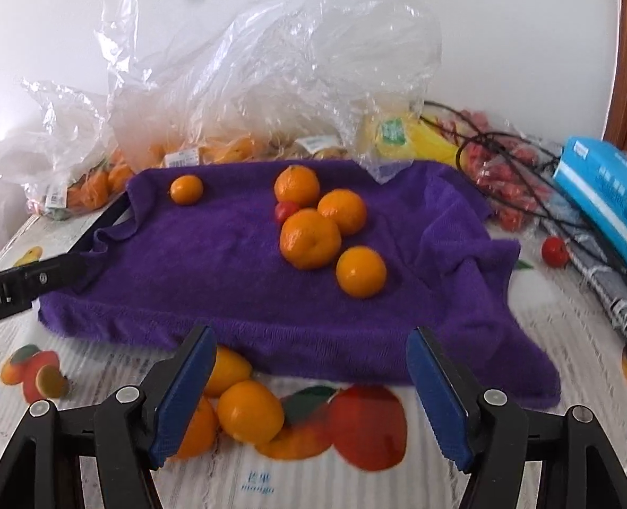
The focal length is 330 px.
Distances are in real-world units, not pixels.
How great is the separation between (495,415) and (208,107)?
33.2 cm

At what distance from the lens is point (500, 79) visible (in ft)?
1.147

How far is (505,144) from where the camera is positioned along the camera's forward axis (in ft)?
0.978

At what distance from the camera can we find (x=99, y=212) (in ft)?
1.155

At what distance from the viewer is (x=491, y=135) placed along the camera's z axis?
0.309m

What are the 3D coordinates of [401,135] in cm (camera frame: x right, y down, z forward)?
(9.2, -12.4, 31.8)

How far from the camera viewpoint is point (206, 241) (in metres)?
0.281

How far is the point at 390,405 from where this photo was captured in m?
0.163

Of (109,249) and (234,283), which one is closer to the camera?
(234,283)

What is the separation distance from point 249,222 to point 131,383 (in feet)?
0.575

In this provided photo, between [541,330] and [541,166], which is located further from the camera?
[541,166]

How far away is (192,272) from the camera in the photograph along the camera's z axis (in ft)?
0.829

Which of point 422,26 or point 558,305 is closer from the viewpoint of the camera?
point 422,26

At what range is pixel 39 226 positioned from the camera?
352 mm

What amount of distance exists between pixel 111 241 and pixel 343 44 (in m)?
0.279

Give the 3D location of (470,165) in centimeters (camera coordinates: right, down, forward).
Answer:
(15.6, -8.8, 28.9)

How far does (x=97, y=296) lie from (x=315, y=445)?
21.4 centimetres

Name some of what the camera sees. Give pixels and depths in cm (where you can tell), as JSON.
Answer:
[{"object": "loose orange", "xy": [250, 411], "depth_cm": 14.3}, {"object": "blue tissue pack", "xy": [624, 208]}]
